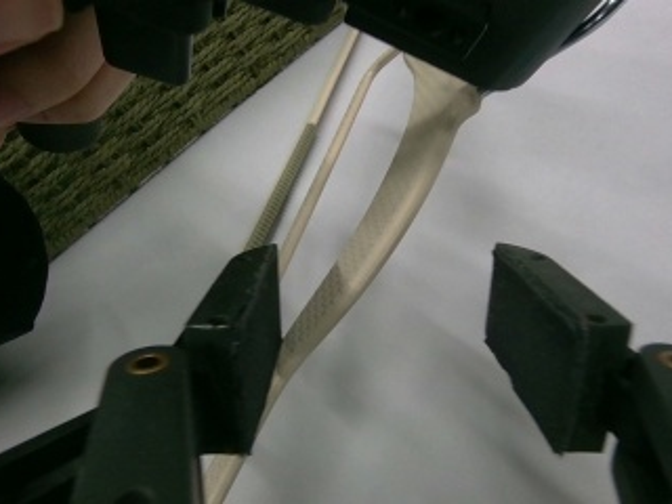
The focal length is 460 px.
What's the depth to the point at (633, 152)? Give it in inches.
~6.4 inches
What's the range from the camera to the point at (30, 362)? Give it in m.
~0.214 metres
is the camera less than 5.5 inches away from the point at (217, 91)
no
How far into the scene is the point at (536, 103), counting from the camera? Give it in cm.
~19.3 centimetres
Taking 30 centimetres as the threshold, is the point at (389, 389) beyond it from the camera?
no
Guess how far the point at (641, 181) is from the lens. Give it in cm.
~15.3 centimetres
